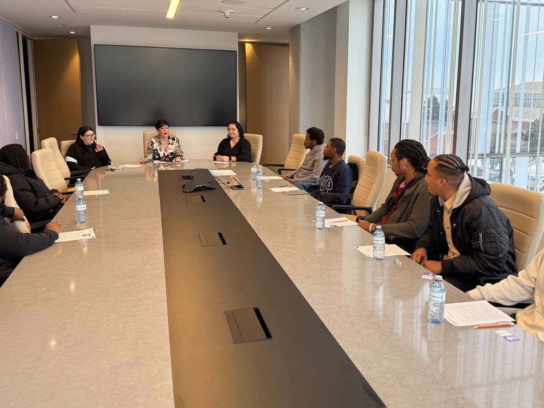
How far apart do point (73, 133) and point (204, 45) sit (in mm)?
3614

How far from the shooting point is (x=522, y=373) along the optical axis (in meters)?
1.39

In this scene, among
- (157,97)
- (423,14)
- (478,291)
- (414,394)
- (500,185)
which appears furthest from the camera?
(157,97)

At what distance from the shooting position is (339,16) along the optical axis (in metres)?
7.54

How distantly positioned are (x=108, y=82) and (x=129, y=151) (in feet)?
3.99

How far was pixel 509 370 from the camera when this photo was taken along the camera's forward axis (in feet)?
4.61

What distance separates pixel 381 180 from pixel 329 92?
15.1 feet

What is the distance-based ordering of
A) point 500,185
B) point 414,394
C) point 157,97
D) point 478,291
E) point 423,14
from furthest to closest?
point 157,97 → point 423,14 → point 500,185 → point 478,291 → point 414,394

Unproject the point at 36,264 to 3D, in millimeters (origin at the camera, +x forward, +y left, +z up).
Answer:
(2400, 1092, -280)

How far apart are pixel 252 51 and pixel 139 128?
3.18 m

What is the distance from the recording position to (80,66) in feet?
34.4

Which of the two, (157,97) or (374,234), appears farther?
(157,97)

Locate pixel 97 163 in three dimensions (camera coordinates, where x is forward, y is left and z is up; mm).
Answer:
(6973, 2360, 551)

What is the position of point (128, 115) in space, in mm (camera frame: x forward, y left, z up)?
(8716, 2438, 1500)

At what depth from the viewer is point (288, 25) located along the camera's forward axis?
8.25 metres

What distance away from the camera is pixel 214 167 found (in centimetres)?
612

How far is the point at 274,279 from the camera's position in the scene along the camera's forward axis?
2.18 metres

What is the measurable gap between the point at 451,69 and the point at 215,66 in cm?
449

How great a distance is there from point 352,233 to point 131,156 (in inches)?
268

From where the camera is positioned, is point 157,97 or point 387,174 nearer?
point 387,174

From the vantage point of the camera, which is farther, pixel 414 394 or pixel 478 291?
pixel 478 291

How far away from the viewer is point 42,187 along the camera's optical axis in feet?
15.2

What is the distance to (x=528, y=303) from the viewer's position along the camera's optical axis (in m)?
2.29
